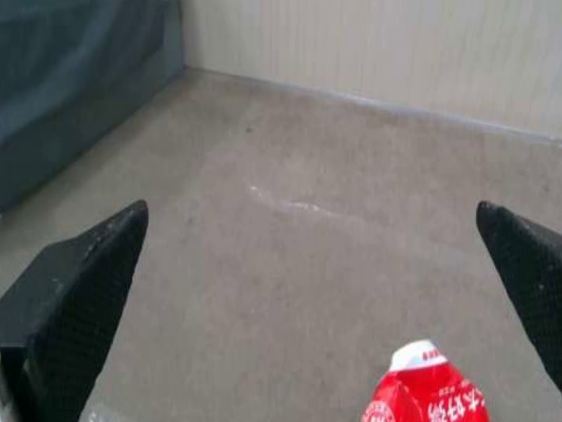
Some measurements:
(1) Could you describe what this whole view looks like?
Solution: Two dark, textured gripper fingers reach in from the left and right sides over a mostly bare grey-brown surface. A red and white item with white printed characters is partly visible at the bottom edge. Behind, there is a pale, vertically lined panel and some dark grey-blue material in the upper left corner.
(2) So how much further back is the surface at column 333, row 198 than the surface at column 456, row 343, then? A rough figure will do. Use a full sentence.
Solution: The surface at column 333, row 198 is more remote from the camera than the surface at column 456, row 343 by 9 in.
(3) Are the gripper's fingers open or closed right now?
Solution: Open
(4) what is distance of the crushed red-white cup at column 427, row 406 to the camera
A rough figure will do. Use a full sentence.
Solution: From the lens, the crushed red-white cup at column 427, row 406 is about 17 in away.
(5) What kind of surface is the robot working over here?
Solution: A plain, scuffed grey-brown floor
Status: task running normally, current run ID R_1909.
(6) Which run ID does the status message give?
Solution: R_1909
